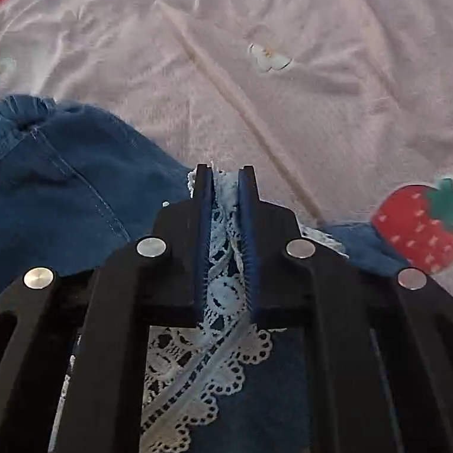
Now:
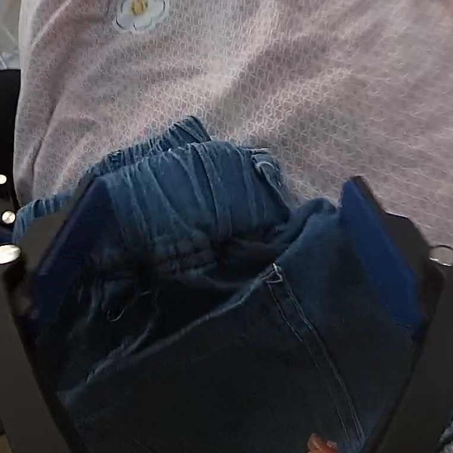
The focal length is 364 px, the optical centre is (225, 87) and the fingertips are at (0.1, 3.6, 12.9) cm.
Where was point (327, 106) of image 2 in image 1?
[87, 78]
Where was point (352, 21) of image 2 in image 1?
[101, 37]
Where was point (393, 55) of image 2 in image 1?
[122, 45]
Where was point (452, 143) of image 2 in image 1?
[160, 72]
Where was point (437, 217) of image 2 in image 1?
[153, 109]
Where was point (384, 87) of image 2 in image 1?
[116, 60]
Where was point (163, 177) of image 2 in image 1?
out of view
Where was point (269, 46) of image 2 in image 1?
[59, 61]
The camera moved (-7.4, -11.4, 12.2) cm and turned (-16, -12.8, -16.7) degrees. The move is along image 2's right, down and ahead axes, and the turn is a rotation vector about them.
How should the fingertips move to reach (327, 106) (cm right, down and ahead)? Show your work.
Same point in image 1: (87, 78)
Lens distortion: small
With the camera's turn undone = (87, 78) rotated by (16, 12.8, 16.7) degrees = (191, -51)
Parallax in y = -51 - 106 = -157 px
Pixels from centre = -51 - 87 = -138 px
Depth = (focal length * move down - pixels from centre * move ahead) / parallax = (364 * (-11.4) - (-138) * 12.2) / (-157) = (-4149.6 - (-1683.6)) / (-157) = -2466 / (-157) = 15.7 cm
Right of the camera = (x - centre x) * depth / focal length = (327 - 225) * 15.7 / 364 = 4.4 cm
Down from the camera = (y - centre y) * depth / focal length = (106 - 87) * 15.7 / 364 = 0.8 cm
From the fingertips = (right, down, depth) - fingertips = (4.4, 0.8, 15.7) - (0.1, 3.6, 12.9) = (4.3, -2.8, 2.8) cm
Would closing now pinch that exact spot? no
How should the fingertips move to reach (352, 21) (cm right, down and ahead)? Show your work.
Same point in image 1: (101, 37)
Lens distortion: too large to triangulate
Depth ~ 16.9 cm
Right of the camera ~ 6.2 cm
Down from the camera ~ -3.2 cm
From the fingertips = (right, down, depth) - fingertips = (6.2, -3.2, 16.9) - (0.1, 3.6, 12.9) = (6.1, -6.8, 4.0) cm
Would closing now pinch that exact spot? no
